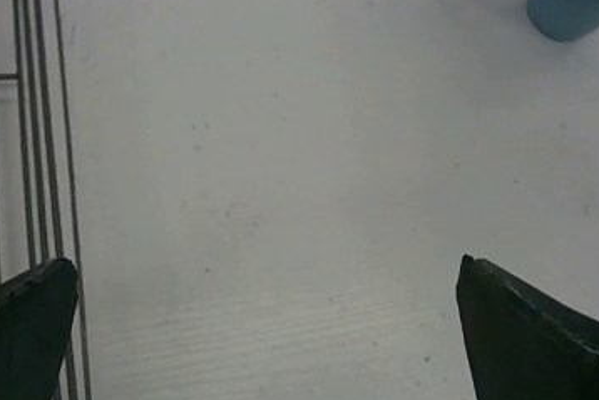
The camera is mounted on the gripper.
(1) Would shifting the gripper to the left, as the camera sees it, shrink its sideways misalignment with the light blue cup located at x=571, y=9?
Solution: no
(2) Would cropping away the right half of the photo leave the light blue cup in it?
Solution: no
